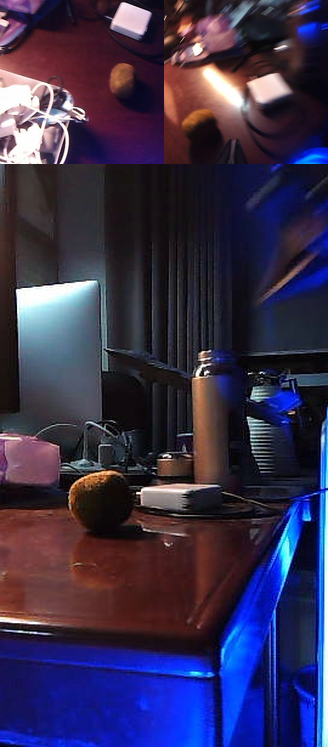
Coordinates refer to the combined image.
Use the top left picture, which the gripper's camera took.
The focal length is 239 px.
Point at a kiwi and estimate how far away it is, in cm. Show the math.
Pixel: (122, 80)
Endpoints: (122, 63), (122, 98)
Size in pixels = 98 − 63 = 35 px
Real size ≈ 7.3 cm
Depth = focal length × real size / size in pixels = 239 × 7.3 / 35 = 49.8 cm
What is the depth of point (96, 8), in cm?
62.9
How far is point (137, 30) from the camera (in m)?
0.57
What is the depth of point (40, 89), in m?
0.42
